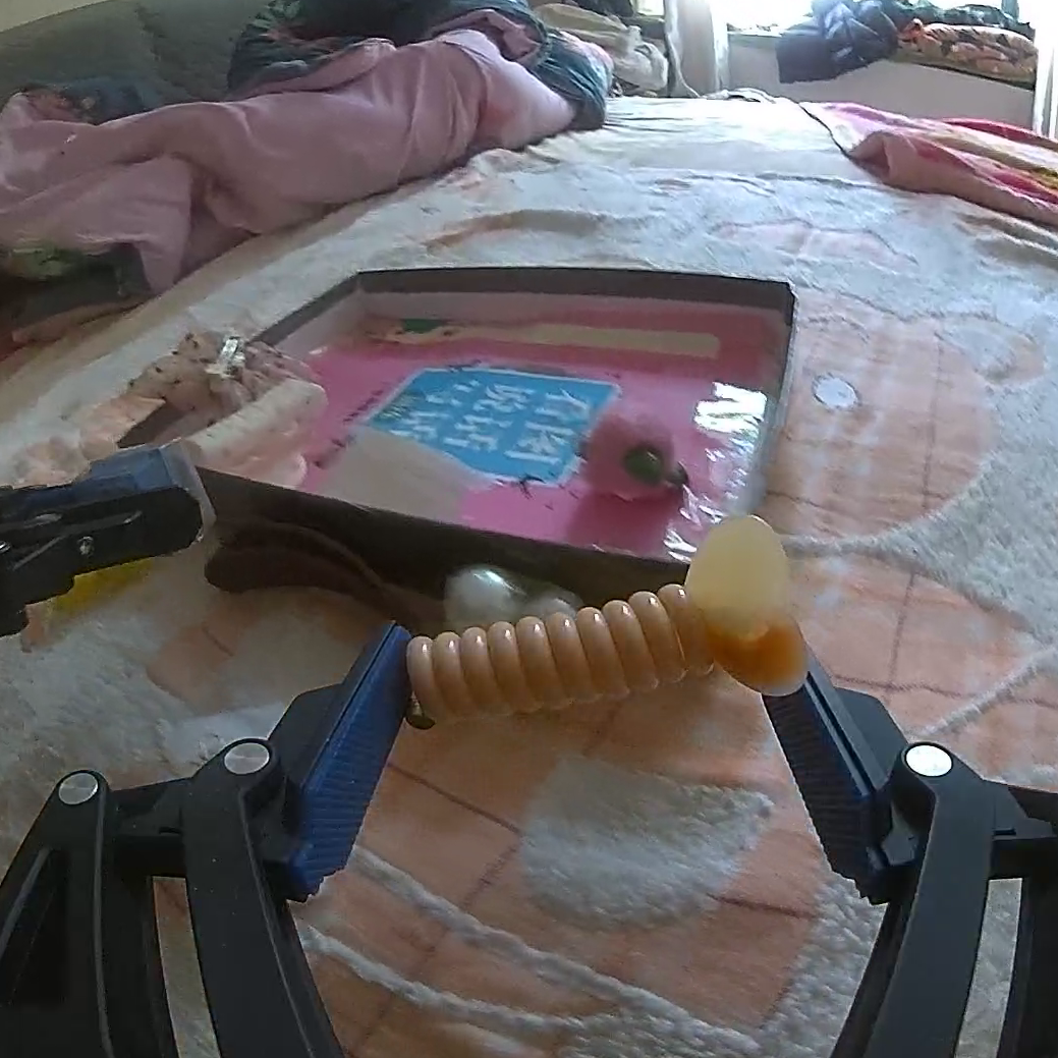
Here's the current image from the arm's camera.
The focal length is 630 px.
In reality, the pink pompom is 1.4 inches wide.
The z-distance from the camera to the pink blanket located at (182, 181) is 23.9 inches.
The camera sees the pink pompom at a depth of 8.8 inches.
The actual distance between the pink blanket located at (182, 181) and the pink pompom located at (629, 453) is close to 29.4 inches.
